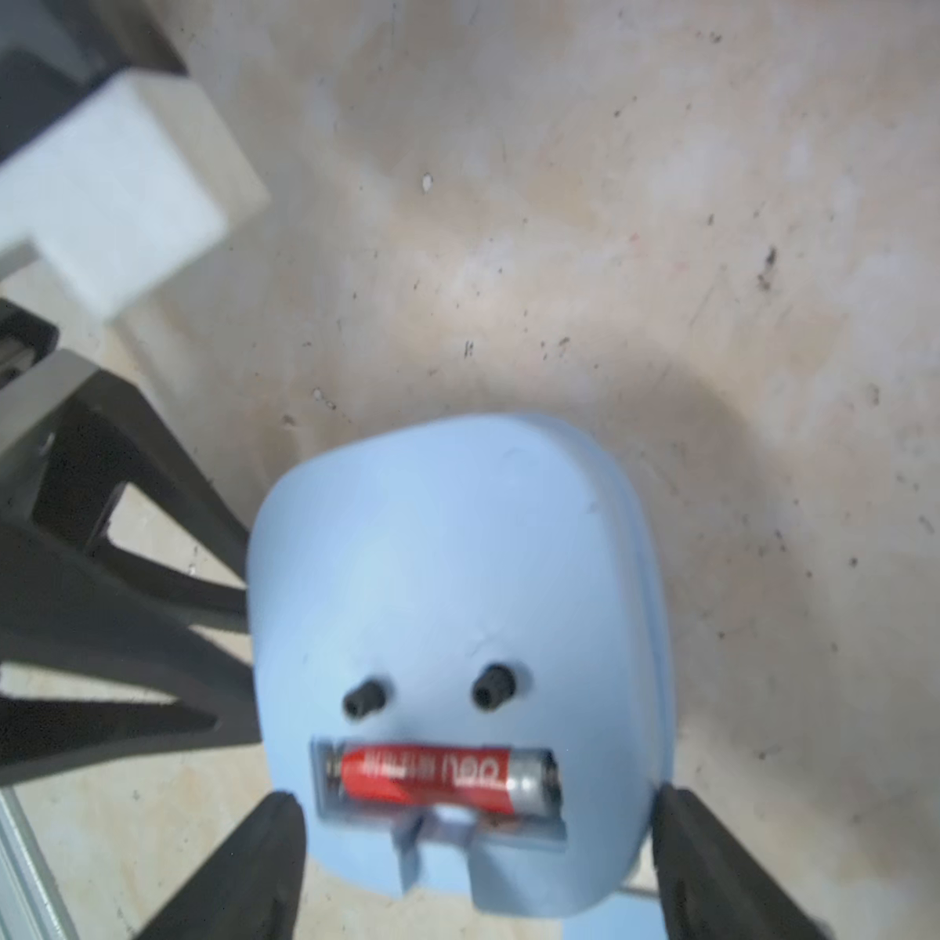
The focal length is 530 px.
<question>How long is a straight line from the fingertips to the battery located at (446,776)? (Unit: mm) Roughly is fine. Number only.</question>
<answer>8</answer>
